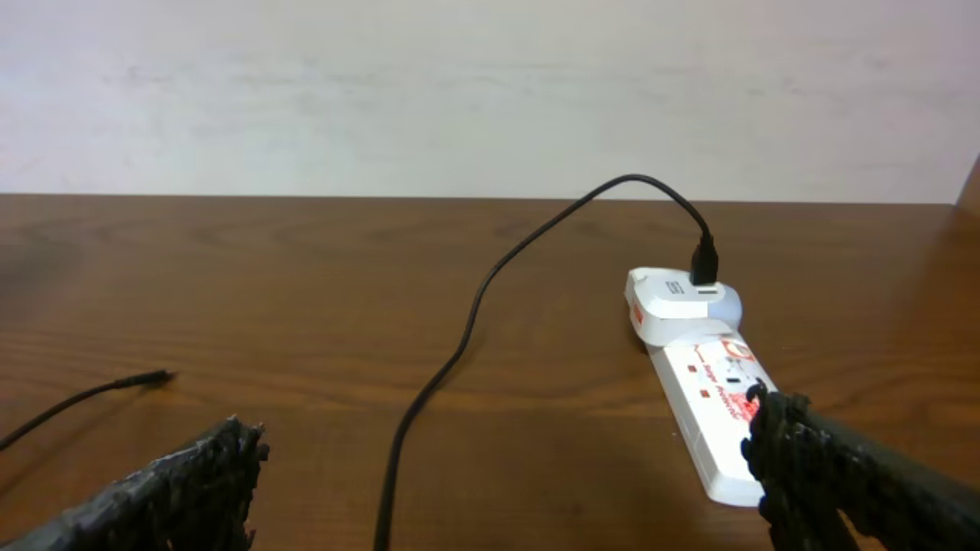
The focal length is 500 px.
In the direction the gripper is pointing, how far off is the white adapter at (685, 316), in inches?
About 8.4 in.
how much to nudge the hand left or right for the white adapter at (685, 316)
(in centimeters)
12.9 cm to the right.
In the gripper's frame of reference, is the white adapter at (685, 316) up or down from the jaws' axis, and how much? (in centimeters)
8.9 cm down.
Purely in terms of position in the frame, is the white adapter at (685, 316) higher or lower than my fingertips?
Higher.
